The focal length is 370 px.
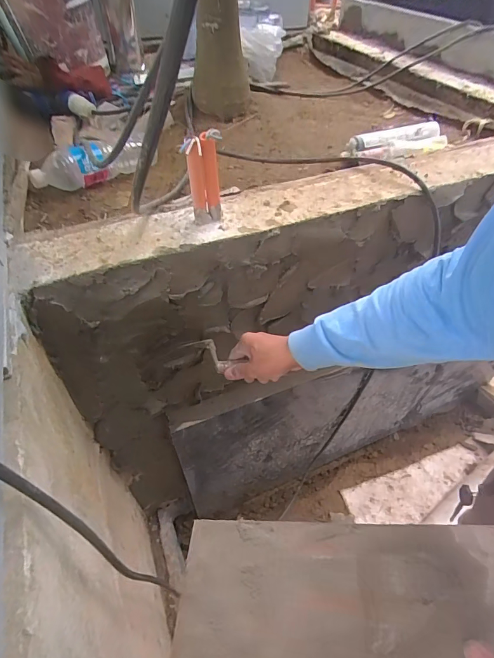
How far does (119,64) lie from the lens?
1.385 m

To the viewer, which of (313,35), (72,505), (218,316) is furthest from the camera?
(313,35)

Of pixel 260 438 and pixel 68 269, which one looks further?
pixel 260 438

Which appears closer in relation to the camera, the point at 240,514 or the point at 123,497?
the point at 123,497

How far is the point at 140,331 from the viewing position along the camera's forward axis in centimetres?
60.6

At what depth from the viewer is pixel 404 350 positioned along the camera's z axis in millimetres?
440

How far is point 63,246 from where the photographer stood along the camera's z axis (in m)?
0.551

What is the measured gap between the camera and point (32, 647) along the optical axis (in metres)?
0.244

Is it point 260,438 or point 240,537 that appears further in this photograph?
point 260,438

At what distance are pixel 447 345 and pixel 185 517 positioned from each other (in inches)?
41.21

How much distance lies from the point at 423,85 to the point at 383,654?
153.0 cm

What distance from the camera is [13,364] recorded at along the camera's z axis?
1.308ft

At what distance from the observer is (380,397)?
112.3 centimetres

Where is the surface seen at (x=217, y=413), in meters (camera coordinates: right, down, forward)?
(-0.065, 0.185, 0.800)

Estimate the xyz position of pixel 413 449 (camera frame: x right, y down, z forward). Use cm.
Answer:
(63.1, 46.1, 137.0)

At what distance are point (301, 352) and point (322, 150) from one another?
2.496ft

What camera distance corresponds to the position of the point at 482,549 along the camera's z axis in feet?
1.088

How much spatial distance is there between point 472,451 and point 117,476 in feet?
4.126

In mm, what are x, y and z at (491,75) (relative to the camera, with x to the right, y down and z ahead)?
(815, -845, 1239)

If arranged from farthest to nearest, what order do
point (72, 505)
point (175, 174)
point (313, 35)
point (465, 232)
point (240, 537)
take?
point (313, 35)
point (175, 174)
point (465, 232)
point (72, 505)
point (240, 537)

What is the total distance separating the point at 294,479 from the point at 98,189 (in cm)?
108.2

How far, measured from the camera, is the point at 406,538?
13.41 inches

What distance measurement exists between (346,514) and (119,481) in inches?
29.15
